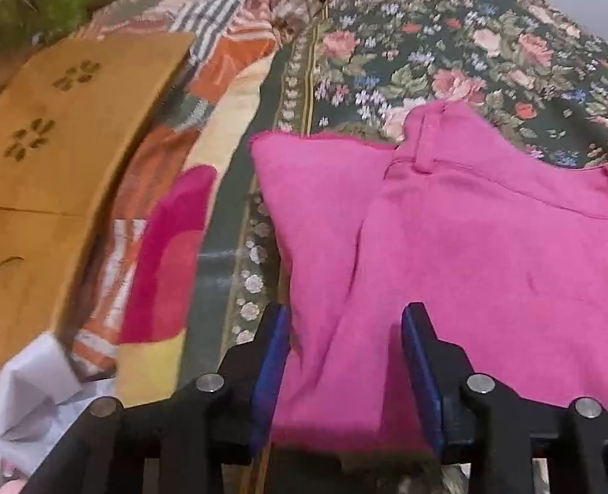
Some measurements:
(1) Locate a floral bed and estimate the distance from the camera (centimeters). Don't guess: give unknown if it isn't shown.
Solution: (554,64), 34.0 cm
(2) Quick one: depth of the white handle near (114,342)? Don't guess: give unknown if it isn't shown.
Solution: unknown
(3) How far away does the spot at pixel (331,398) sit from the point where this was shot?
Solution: Around 11.1 cm
